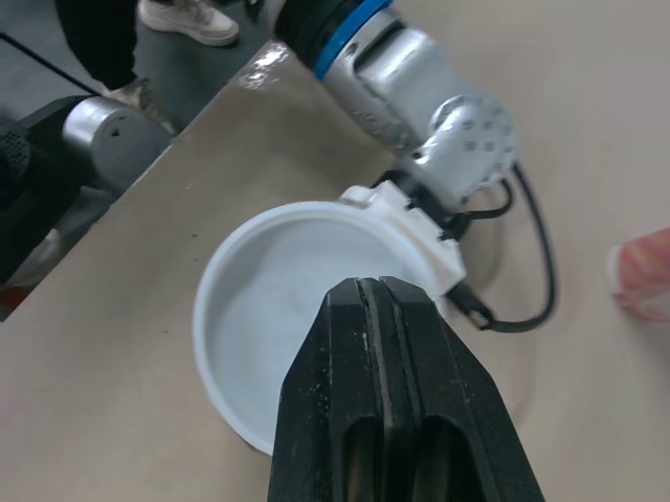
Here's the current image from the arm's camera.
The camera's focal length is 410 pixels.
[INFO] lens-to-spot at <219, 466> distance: 21.8 cm
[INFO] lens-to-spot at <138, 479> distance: 21.0 cm
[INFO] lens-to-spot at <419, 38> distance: 21.0 cm
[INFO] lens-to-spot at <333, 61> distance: 21.4 cm
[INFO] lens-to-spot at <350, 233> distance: 11.8 cm
